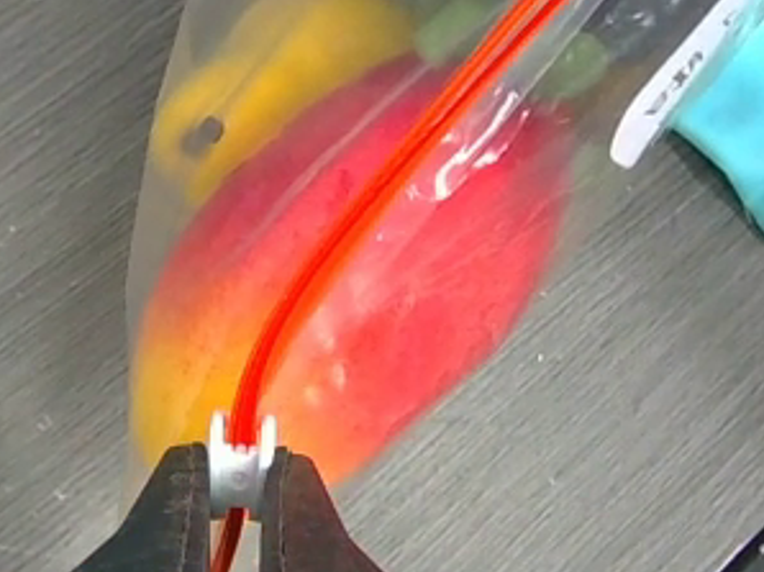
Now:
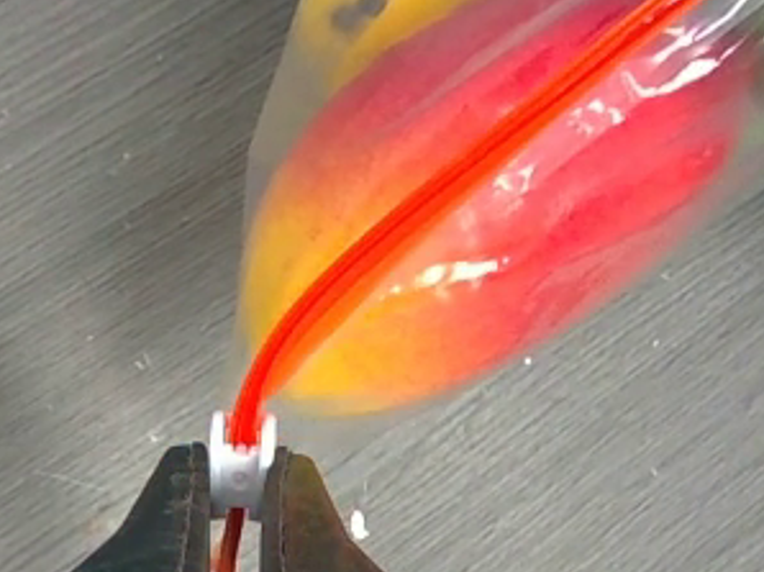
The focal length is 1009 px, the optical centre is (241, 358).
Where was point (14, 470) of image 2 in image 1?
out of view
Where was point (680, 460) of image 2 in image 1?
[576, 467]
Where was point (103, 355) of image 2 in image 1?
[6, 419]
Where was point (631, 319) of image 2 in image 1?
[515, 337]
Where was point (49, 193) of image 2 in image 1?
out of view
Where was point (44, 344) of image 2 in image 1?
out of view
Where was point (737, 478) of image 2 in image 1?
[632, 479]
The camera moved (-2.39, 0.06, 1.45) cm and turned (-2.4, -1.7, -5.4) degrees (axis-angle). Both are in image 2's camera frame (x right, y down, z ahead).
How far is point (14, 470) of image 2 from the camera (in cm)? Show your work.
In image 1: out of view, so can't triangulate
Depth by eye ~ 29.5 cm
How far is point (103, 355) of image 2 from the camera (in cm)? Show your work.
In image 1: (6, 419)
Lens distortion: small
With the camera's turn undone = (6, 419) rotated by (2.4, 1.7, 5.4) degrees = (35, 356)
Shift in x = 35 - 103 = -68 px
Pixels from centre = 35 - 241 = -206 px
Depth = (focal length * move right - pixels from centre * move ahead) / shift = (1009 * (-2.39) - (-206) * 1.45) / (-68) = (-2411.51 - (-298.7)) / (-68) = -2112.81 / (-68) = 31.1 cm
